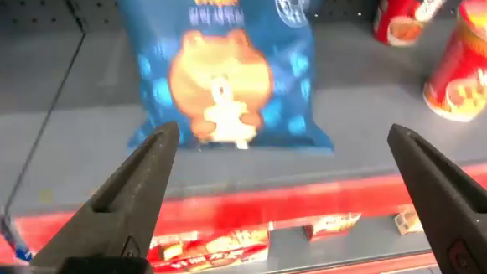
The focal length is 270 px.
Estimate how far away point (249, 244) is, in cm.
53.0
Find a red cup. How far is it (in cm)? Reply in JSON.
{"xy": [410, 5], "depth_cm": 36.6}
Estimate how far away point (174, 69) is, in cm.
22.8
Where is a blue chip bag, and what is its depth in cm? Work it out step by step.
Pixel: (221, 39)
Endpoints: (139, 68), (313, 68)
Size in pixels = 313 - 139 = 174 px
True size ~ 15.1 cm
Depth = focal length * true size / size in pixels = 270 * 15.1 / 174 = 23.4 cm
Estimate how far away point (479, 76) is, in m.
0.277
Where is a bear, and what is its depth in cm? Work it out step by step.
Pixel: (221, 74)
Endpoints: (211, 141), (228, 33)
Size in pixels = sqrt((228 - 211)**2 + (141 - 33)**2) = 109 px
True size ~ 9.7 cm
Depth = focal length * true size / size in pixels = 270 * 9.7 / 109 = 24.0 cm
